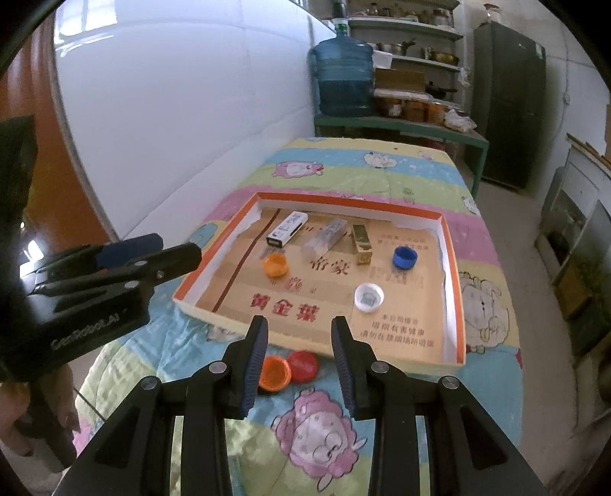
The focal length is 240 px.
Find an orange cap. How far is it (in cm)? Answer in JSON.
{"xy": [274, 265], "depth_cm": 27.8}
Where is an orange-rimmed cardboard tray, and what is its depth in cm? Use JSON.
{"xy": [344, 203], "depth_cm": 34.2}
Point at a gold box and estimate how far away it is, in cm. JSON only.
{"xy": [361, 239], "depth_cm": 28.6}
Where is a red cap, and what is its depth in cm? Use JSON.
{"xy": [304, 365], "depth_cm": 19.2}
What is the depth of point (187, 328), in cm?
24.1
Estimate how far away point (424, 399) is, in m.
0.063
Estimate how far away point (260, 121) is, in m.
0.532
